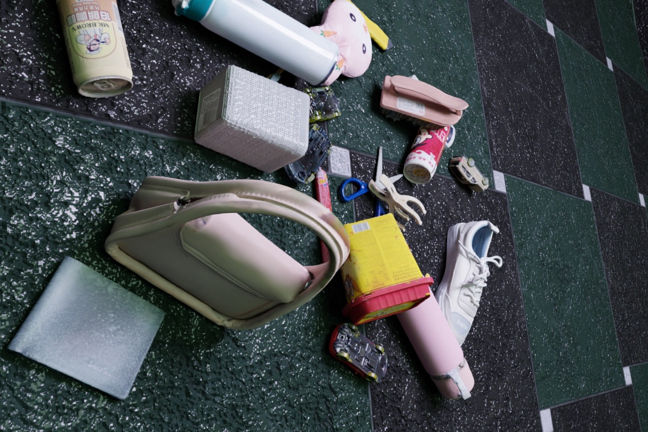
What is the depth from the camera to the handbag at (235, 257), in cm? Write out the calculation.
Opposite edges: (104, 248), (349, 248)
True span across the line of sight ≈ 23.9 cm
Span in pixels = 349 - 104 = 245 px
Focal length ≈ 560 px
Depth = focal length · true span / span in pixels = 560 · 23.9 / 245 = 54.6 cm
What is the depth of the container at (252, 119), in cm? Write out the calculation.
Opposite edges: (198, 99), (308, 142)
True span across the line of sight ≈ 14.5 cm
Span in pixels = √((308 - 198)² + (142 - 99)²) = 118 px
Depth = focal length · true span / span in pixels = 560 · 14.5 / 118 = 68.8 cm
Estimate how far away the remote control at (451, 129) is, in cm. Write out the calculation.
Opposite edges: (414, 74), (450, 146)
True span across the line of sight ≈ 15.1 cm
Span in pixels = √((450 - 414)² + (146 - 74)²) = 80 px
Depth = focal length · true span / span in pixels = 560 · 15.1 / 80 = 105.7 cm
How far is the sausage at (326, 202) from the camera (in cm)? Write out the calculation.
Opposite edges: (320, 168), (328, 261)
True span across the line of sight ≈ 13.2 cm
Span in pixels = √((328 - 320)² + (261 - 168)²) = 93 px
Depth = focal length · true span / span in pixels = 560 · 13.2 / 93 = 79.5 cm
